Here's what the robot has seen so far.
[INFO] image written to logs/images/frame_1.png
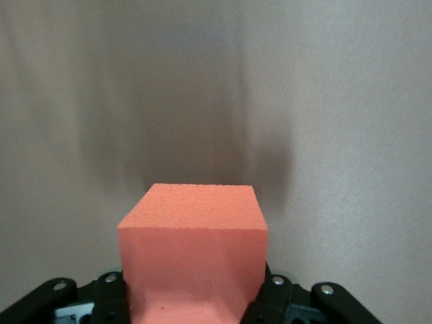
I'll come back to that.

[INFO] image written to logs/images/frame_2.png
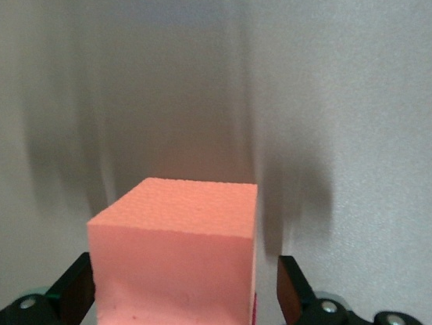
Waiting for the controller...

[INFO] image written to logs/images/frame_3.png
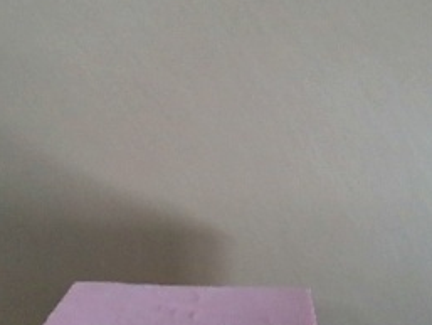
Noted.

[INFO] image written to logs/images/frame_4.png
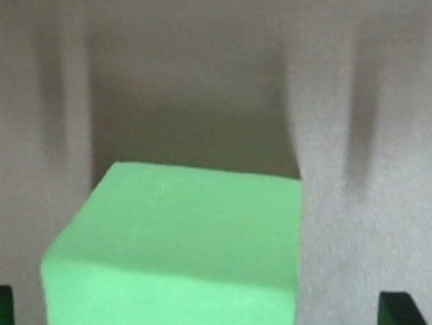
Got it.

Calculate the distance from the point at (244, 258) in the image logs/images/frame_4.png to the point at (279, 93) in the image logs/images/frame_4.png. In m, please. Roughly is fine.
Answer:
Around 0.06 meters.
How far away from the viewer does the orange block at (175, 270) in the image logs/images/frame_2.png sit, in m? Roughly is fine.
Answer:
Maybe 0.11 meters.
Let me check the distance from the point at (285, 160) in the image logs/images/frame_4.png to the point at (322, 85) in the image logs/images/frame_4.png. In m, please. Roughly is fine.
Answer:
~0.03 meters
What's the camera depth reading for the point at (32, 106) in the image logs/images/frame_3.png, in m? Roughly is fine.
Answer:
Depth: 0.20 meters.
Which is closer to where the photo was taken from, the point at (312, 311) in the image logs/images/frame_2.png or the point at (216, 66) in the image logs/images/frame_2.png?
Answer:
The point at (312, 311) in the image logs/images/frame_2.png is the nearer one.
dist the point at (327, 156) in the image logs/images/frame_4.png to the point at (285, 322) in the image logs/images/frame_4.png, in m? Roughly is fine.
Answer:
Around 0.06 meters, point to point.
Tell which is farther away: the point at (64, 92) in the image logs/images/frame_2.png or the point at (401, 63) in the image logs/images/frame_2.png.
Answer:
The farther one is the point at (64, 92) in the image logs/images/frame_2.png.
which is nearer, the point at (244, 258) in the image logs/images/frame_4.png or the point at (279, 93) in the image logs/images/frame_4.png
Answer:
the point at (244, 258) in the image logs/images/frame_4.png
